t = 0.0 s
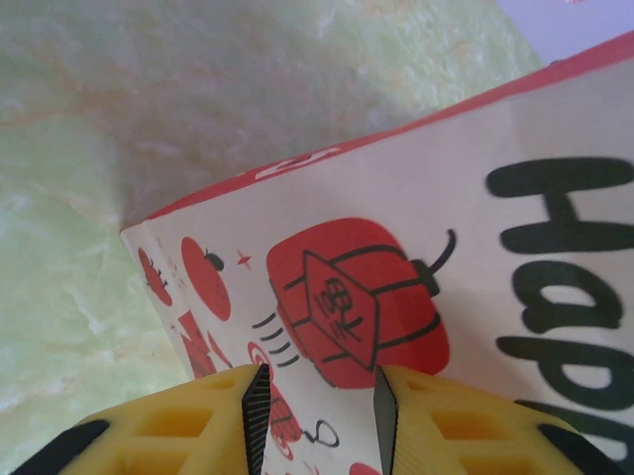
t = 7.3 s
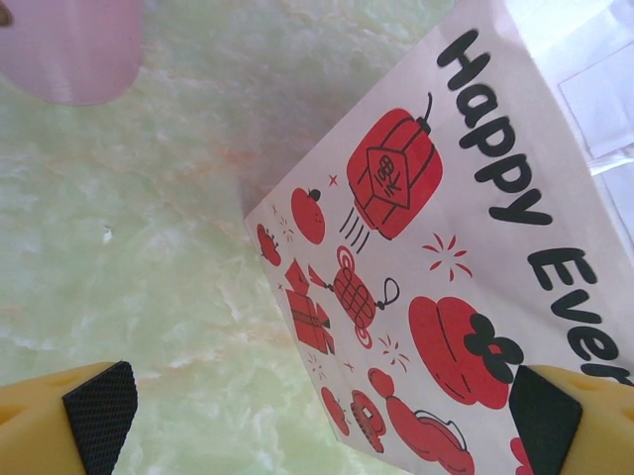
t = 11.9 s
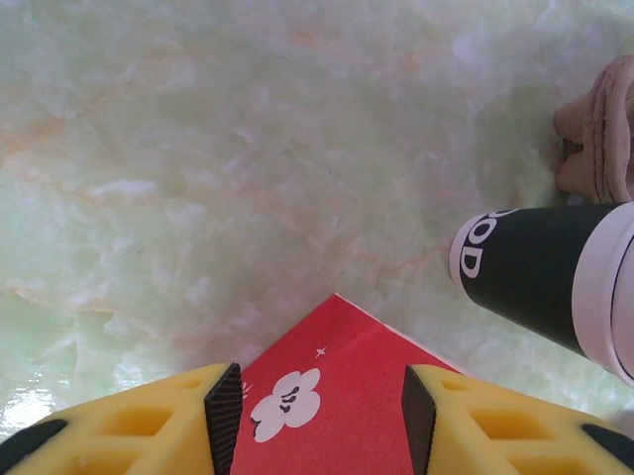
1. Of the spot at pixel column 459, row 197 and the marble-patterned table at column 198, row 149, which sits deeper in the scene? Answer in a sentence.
Out of the spot at pixel column 459, row 197 and the marble-patterned table at column 198, row 149, the one further from the camera is the spot at pixel column 459, row 197.
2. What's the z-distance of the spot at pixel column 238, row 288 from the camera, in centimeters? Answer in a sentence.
Seen from the camera, the spot at pixel column 238, row 288 lies at a depth of 21.0cm.
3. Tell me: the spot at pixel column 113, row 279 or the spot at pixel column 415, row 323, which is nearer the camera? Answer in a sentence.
Of the spot at pixel column 113, row 279 and the spot at pixel column 415, row 323, the one in front from the camera's view is the spot at pixel column 113, row 279.
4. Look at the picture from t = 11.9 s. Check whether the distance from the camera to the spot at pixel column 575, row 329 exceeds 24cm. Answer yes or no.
no
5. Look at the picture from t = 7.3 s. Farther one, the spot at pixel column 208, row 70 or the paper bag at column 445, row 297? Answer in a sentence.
Of the two, the spot at pixel column 208, row 70 and the paper bag at column 445, row 297, the farther is the spot at pixel column 208, row 70.
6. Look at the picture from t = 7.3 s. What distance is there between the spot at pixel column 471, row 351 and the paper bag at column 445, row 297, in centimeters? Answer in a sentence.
A string stretched from the spot at pixel column 471, row 351 to the paper bag at column 445, row 297 would measure 2.5cm.
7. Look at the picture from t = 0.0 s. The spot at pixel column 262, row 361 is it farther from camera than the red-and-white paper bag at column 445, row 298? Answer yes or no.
yes
